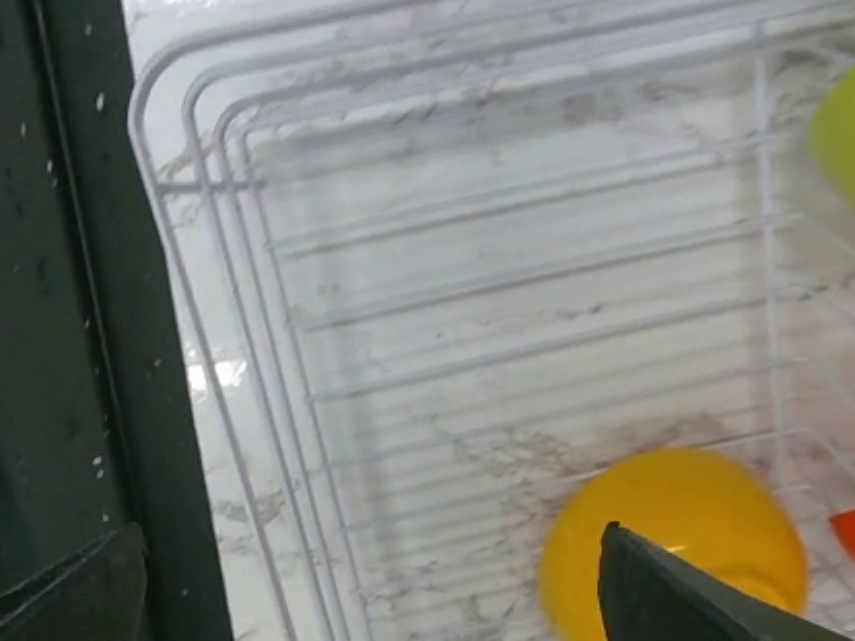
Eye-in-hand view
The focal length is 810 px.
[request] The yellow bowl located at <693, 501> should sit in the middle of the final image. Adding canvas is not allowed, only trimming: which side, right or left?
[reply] Left
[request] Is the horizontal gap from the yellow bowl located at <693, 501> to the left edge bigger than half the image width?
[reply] Yes
